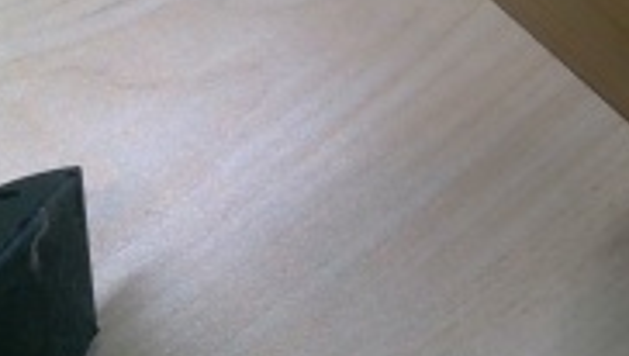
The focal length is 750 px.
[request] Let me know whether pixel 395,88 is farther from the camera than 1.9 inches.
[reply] Yes
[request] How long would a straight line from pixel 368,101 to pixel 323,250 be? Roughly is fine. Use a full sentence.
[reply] The distance separating pixel 368,101 and pixel 323,250 is roughly 1 inch.
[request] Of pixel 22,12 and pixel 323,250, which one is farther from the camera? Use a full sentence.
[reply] Of pixel 323,250 and pixel 22,12, the more remote from the camera is pixel 22,12.
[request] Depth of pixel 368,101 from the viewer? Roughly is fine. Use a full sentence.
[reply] Pixel 368,101 lies at roughly 5 inches from the camera.
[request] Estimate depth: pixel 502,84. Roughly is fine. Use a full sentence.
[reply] The camera sees pixel 502,84 at a depth of 5 inches.
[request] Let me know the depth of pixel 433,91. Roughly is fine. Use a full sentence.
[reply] The camera sees pixel 433,91 at a depth of 5 inches.
